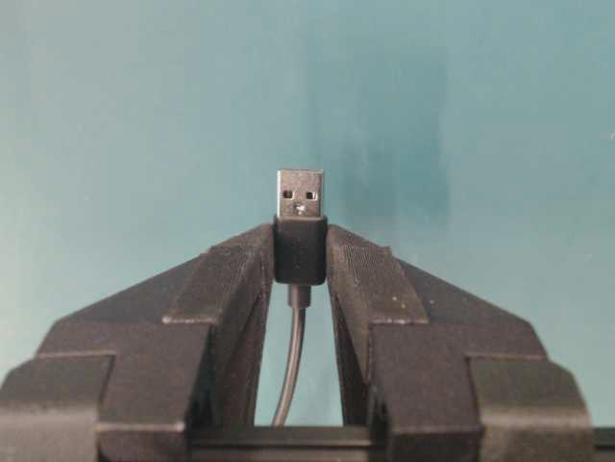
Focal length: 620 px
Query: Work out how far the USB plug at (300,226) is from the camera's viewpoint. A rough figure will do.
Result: Somewhere near 16 centimeters.
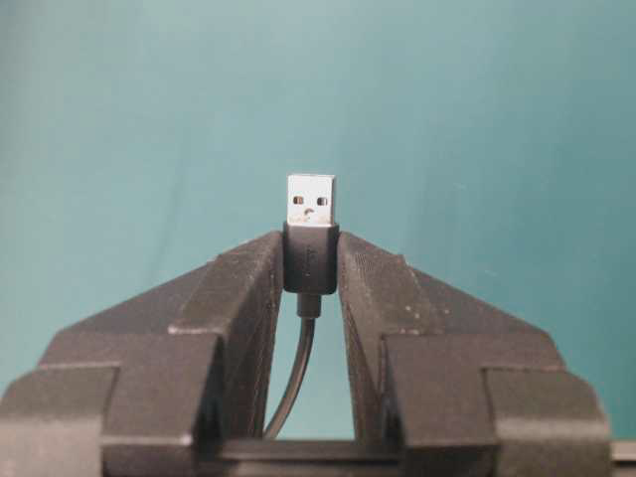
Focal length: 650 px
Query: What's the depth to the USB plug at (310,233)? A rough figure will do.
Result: The depth is 16 centimeters.
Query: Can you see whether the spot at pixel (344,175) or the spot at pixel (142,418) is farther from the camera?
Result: The spot at pixel (344,175) sits farther back.
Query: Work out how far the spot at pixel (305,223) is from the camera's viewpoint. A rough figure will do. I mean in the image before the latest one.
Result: It's 16 centimeters away.
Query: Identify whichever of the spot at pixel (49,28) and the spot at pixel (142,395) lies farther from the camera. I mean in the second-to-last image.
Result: The spot at pixel (49,28) is the more distant one.
